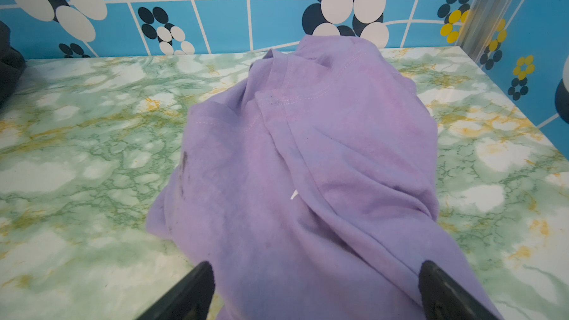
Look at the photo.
Q: Which direction and how far sideways to align the fingertips with the cloth @ x=307, y=163 in centimeters?
A: Left: 0.3 cm
Q: How far does the small white label @ x=294, y=194 sit to either side of the jaws in centimeters?
A: Left: 1.2 cm
Q: Gripper frame: the cloth @ x=307, y=163's up/down offset from the tool axis in centimeters?
A: Up: 1.3 cm
Q: How much reach is still needed along the approach axis to get level with the cloth @ x=307, y=163 in centimeters?
A: About 6.8 cm
